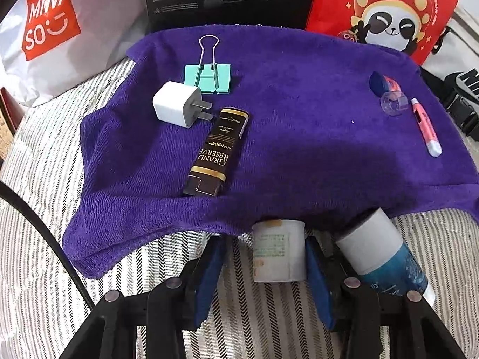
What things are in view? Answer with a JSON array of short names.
["purple towel", "binder clip", "white plug adapter", "dark bar labelled Grand Reserve", "pink tube", "small clear and dark blue item", "white cylindrical container", "white and blue container", "white bag with a red label", "red package with a cartoon animal", "black box", "striped fabric", "black cable", "gripper"]
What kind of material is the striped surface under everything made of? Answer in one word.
Fabric
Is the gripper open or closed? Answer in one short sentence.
The gripper is partly open, with its fingers on either side of a small white container.
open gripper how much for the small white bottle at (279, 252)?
Probably around 27 mm.
